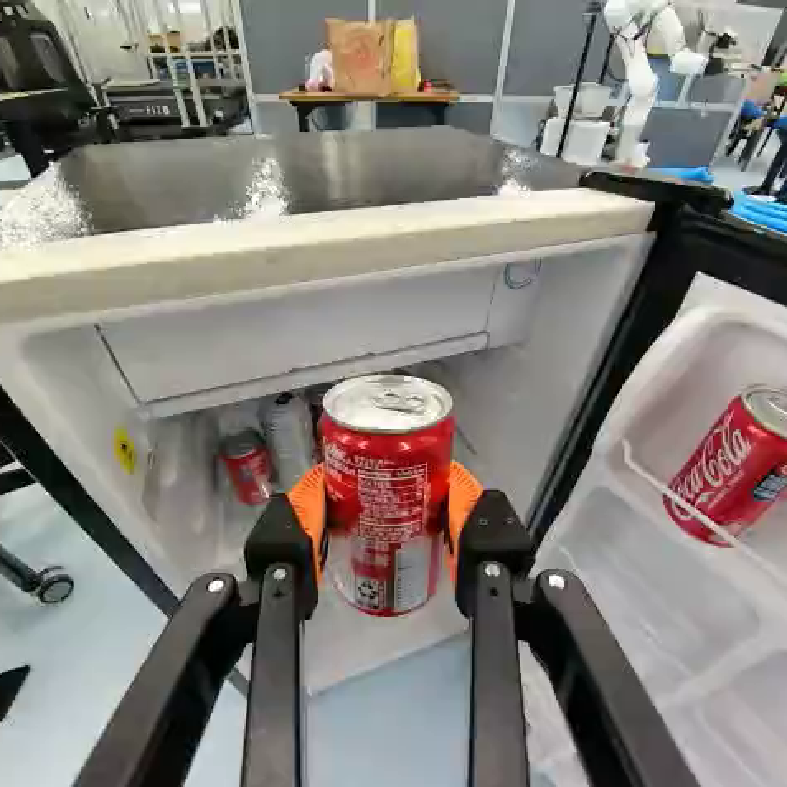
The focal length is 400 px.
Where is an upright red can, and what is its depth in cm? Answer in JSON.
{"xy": [383, 433], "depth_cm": 14.4}
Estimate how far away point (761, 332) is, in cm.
23.6
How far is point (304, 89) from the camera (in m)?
2.42
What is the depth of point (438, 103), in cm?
236.0
